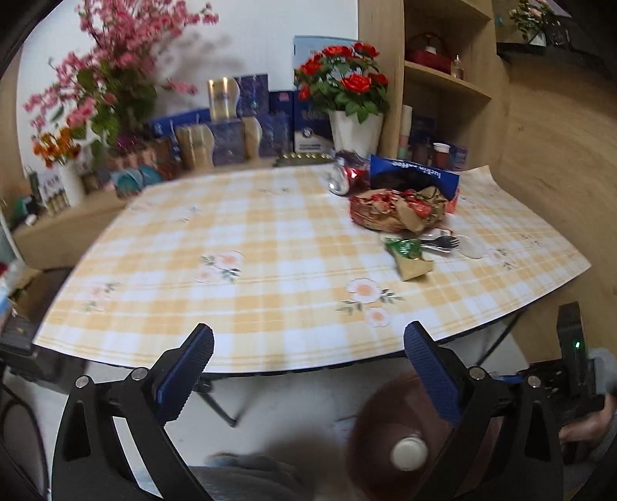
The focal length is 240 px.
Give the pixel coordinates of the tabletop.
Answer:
[246, 231]

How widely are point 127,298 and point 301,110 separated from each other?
840mm

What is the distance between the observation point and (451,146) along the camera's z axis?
778 millimetres

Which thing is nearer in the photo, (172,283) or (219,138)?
(172,283)

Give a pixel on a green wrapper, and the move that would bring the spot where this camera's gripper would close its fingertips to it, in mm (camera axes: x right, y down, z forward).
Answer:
(409, 256), offset (123, -35, 135)

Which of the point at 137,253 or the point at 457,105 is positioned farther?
the point at 457,105

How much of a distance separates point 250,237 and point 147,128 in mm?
833

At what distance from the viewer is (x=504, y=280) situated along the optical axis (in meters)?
0.263

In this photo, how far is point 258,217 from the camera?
393mm

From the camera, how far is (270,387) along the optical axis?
619 millimetres

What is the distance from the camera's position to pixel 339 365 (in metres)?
0.191

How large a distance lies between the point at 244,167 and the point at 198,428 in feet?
2.733

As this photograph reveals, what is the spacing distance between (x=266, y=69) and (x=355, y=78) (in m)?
0.483

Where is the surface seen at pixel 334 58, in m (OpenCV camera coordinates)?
(0.076, -0.532, 0.471)

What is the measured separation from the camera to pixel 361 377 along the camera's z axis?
2.116 ft

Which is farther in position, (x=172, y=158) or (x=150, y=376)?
(x=172, y=158)

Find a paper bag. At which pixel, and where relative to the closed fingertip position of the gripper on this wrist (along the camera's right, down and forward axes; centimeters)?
(397, 210), offset (11.6, -9.3, 15.3)

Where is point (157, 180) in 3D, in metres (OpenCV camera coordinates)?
(-0.470, -0.238, 0.613)

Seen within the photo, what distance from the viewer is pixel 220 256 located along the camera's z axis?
30.6 cm

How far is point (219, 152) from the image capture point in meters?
0.743
